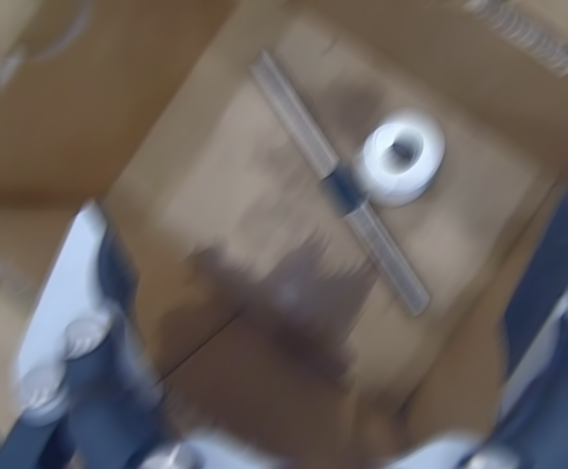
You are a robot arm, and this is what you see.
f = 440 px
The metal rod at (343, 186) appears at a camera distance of 33 centimetres.
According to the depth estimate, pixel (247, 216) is 36 centimetres from the camera.
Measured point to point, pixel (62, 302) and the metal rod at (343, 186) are 25 centimetres apart.
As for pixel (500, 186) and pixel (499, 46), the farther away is pixel (500, 186).
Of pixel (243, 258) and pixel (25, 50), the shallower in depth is pixel (25, 50).
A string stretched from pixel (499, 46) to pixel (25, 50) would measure 23 centimetres.
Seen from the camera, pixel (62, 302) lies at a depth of 10 centimetres.
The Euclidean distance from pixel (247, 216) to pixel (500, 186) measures 20 centimetres.
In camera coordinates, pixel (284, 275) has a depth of 36 centimetres.
